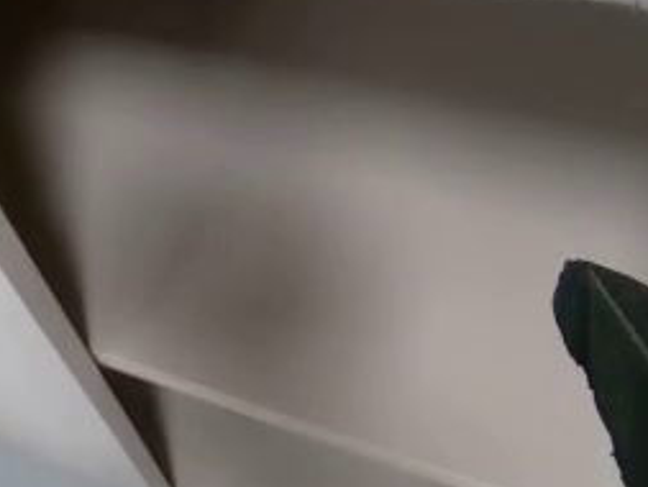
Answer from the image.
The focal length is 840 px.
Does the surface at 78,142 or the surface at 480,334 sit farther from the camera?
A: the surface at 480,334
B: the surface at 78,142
B
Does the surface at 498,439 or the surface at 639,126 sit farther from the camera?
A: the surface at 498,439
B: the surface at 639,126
B
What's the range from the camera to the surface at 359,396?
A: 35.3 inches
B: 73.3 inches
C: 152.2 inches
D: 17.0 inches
D
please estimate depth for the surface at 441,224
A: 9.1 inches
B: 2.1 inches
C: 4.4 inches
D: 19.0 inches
D
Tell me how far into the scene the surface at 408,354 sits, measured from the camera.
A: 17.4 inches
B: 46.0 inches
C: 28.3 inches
A
